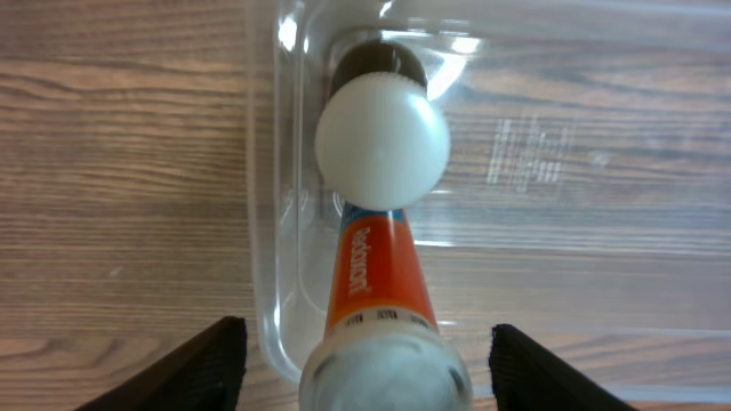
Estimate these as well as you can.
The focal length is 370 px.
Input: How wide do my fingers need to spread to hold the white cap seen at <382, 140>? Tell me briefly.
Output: The white cap seen at <382, 140>: about 29 millimeters.
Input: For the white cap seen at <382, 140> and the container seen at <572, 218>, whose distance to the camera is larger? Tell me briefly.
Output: The container, I'd say.
